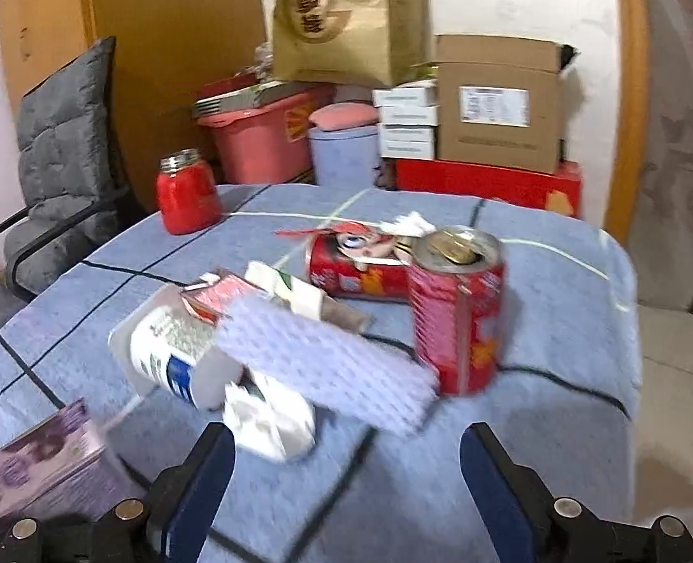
If I'm looking through this camera, how far away is the crumpled white tissue seen at [271, 423]? (Unit: mm)
Answer: The crumpled white tissue seen at [271, 423] sits 181 millimetres from the camera.
How far are the blue checked tablecloth seen at [322, 541] and the red snack packet seen at [371, 248] from each other? (Unit: mm)
Answer: The direct distance between the blue checked tablecloth seen at [322, 541] and the red snack packet seen at [371, 248] works out to 198 millimetres.
Give the depth of the red snack packet seen at [371, 248] relative to the camera. (Unit: mm)
Answer: The red snack packet seen at [371, 248] sits 285 millimetres from the camera.
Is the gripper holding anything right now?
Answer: No, nothing is between the gripper's two dark fingers.
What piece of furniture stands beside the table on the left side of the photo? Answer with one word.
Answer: Chair
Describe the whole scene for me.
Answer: A table with a blue, line-patterned cover holds a cluttered group of items, including red cans, a white container on its side, crumpled tissue and a pale textured piece of packaging. A red jar sits farther back on the table. Behind it are a grey cushioned chair, plastic tubs, cardboard boxes and a large paper bag.
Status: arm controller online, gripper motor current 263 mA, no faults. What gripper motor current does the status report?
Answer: 263 mA
how far is it the white cup seen at [169, 349] to the red drink can seen at [459, 318]
(Unit: mm)
Answer: The direct distance between the white cup seen at [169, 349] and the red drink can seen at [459, 318] works out to 159 millimetres.
